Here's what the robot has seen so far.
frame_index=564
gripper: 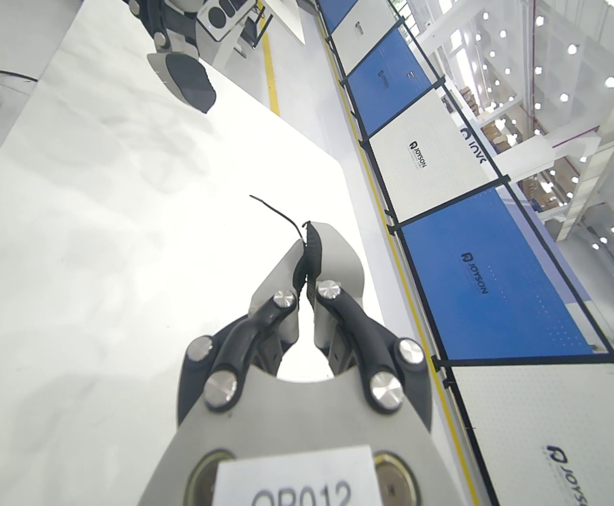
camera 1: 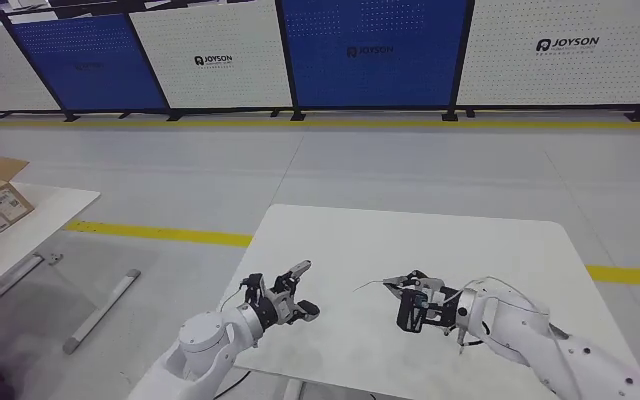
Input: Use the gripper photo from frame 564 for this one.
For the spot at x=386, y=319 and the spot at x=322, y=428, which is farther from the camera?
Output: spot at x=386, y=319
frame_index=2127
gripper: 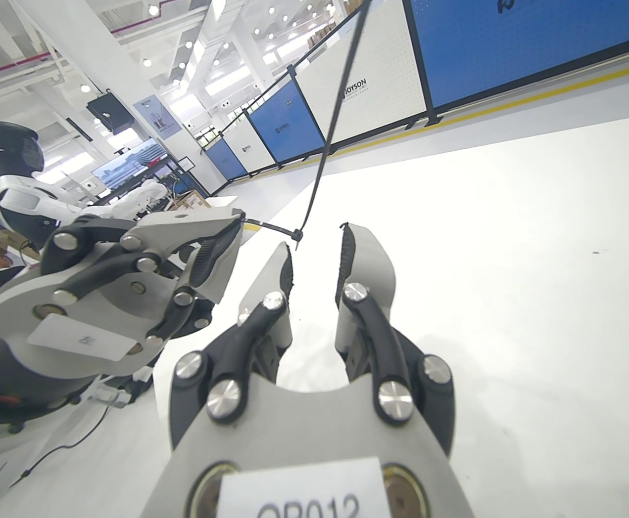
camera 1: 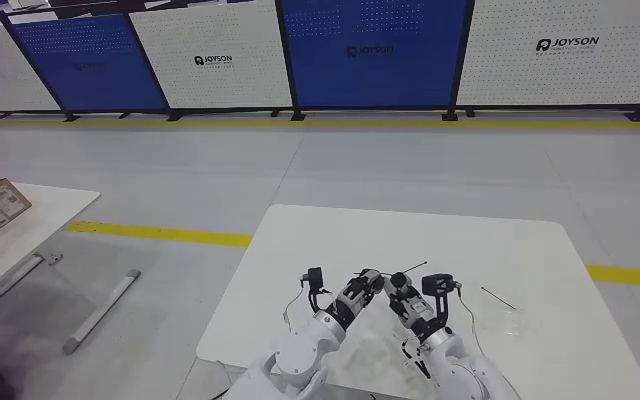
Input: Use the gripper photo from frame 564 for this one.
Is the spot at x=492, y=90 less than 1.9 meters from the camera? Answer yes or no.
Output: no
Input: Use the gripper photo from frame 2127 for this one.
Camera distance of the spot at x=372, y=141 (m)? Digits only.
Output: 2.34
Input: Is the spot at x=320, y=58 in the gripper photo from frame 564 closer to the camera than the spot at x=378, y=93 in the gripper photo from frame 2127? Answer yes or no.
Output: no
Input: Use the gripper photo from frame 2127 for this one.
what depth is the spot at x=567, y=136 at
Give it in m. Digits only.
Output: 0.26
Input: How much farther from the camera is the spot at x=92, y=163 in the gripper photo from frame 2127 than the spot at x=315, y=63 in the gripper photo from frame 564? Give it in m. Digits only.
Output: 1.35
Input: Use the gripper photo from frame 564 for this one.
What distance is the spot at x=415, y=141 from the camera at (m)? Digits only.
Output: 2.45
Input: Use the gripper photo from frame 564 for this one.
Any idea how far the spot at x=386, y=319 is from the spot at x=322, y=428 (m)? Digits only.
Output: 1.86
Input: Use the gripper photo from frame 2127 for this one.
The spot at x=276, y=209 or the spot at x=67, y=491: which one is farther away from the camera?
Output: spot at x=276, y=209
